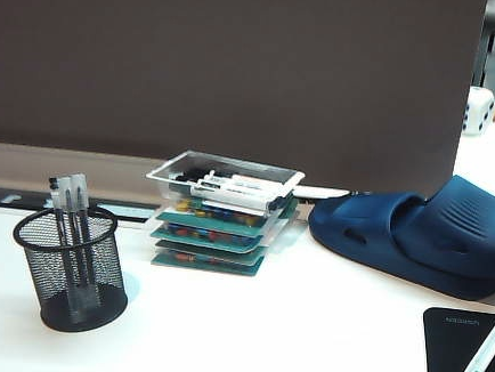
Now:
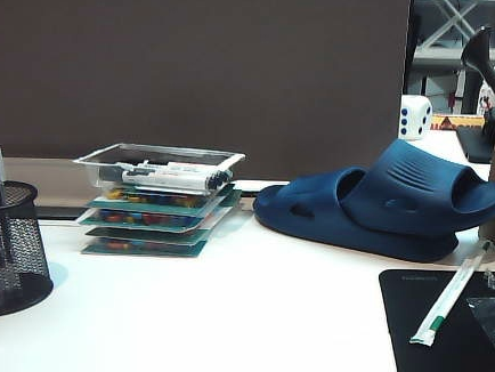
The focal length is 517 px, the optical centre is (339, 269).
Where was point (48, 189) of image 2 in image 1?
[120, 184]
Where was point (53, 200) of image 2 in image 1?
[123, 194]
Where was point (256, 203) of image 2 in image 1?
[311, 217]
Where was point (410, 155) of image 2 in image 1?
[466, 194]
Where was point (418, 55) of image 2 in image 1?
[489, 9]
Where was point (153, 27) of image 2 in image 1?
[225, 38]
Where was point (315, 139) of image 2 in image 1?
[373, 153]
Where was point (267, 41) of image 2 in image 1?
[335, 57]
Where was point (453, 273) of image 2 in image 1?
out of view
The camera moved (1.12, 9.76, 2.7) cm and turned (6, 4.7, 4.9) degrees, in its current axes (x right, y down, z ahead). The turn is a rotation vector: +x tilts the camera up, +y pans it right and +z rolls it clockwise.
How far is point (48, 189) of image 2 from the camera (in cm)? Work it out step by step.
Match in image 1: (120, 184)
Lens distortion: small
With the camera's turn undone = (120, 184) rotated by (-6, -4.7, -4.9) degrees = (66, 258)
Parallax in y = 258 - 189 = 69 px
Pixels from centre = 258 - 269 = -11 px
Depth = (focal length * move down - pixels from centre * move ahead) / parallax = (517 * 9.76 - (-11) * 2.7) / 69 = (5045.92 - (-29.7)) / 69 = 5075.62 / 69 = 73.6 cm
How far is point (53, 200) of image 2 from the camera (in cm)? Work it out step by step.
Match in image 1: (123, 194)
Lens distortion: small
With the camera's turn undone = (123, 194) rotated by (-6, -4.7, -4.9) degrees = (70, 268)
Parallax in y = 268 - 200 = 68 px
Pixels from centre = 268 - 269 = -1 px
Depth = (focal length * move down - pixels from centre * move ahead) / parallax = (517 * 9.76 - (-1) * 2.7) / 68 = (5045.92 - (-2.7)) / 68 = 5048.62 / 68 = 74.2 cm
